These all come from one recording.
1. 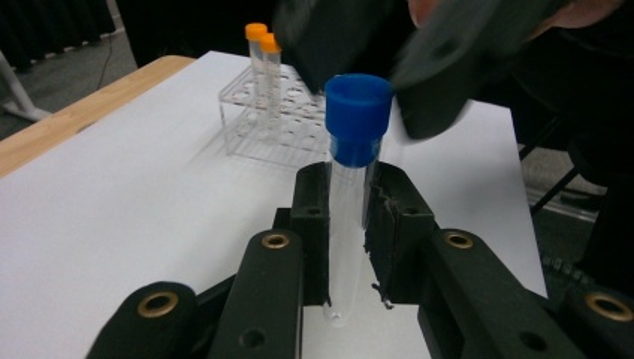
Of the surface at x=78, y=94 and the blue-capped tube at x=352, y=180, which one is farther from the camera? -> the surface at x=78, y=94
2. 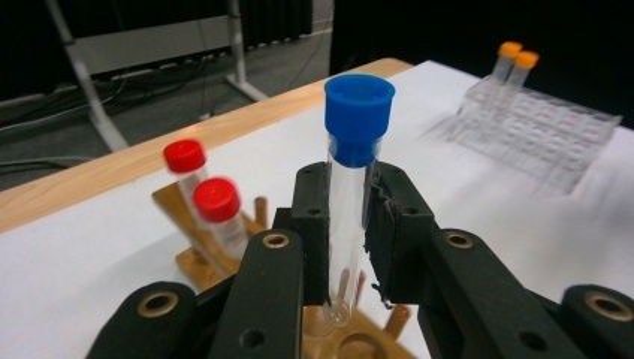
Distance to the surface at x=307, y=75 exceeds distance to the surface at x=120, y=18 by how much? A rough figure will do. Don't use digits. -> four hundred fifty-nine millimetres
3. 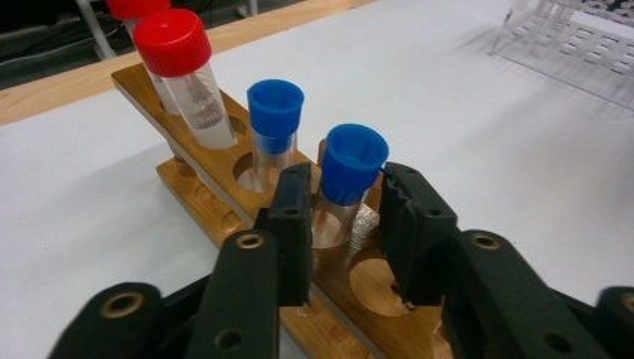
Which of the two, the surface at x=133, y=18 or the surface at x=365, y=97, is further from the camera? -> the surface at x=365, y=97
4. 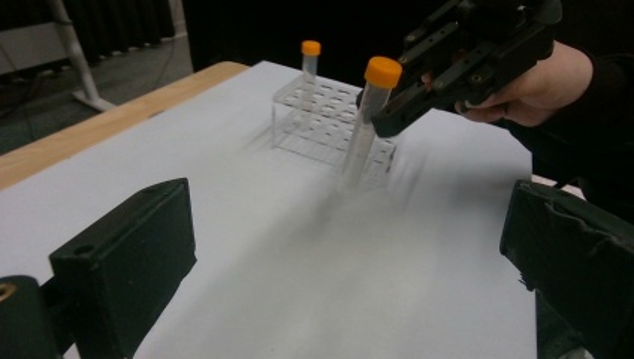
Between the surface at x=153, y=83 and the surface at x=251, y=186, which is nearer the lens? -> the surface at x=251, y=186
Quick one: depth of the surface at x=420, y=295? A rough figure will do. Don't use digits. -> two hundred seventy-seven millimetres
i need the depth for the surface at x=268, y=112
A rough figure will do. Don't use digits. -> four hundred ninety-eight millimetres
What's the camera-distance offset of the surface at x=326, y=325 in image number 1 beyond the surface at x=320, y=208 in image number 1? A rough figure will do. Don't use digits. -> one hundred forty-eight millimetres
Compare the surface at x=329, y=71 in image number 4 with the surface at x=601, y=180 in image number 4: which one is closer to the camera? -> the surface at x=601, y=180 in image number 4
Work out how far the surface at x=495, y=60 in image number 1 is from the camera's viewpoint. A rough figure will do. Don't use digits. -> sixty-eight millimetres
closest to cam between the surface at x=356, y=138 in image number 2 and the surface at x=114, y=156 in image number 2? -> the surface at x=356, y=138 in image number 2
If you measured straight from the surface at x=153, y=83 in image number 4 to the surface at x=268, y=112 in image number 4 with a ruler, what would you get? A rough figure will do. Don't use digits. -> one thousand seven hundred forty-six millimetres
